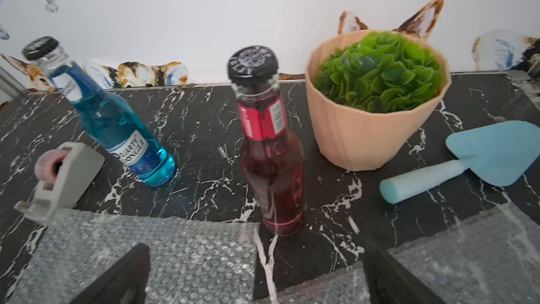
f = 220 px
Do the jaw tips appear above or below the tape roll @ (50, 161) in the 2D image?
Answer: Below.
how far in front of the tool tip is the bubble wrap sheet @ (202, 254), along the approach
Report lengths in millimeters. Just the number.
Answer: 111
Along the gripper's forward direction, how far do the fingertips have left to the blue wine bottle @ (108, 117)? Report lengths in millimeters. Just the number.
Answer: 157
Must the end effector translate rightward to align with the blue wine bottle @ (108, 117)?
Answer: No.
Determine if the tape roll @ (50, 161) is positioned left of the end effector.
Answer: Yes.
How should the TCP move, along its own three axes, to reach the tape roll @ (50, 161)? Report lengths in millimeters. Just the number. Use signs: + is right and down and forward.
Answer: (-318, 98, 210)
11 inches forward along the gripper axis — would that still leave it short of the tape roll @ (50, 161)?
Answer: No.
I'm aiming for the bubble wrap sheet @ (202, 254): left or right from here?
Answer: left
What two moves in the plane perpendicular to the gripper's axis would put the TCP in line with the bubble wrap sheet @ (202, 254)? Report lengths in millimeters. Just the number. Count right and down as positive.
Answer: (-69, 158)
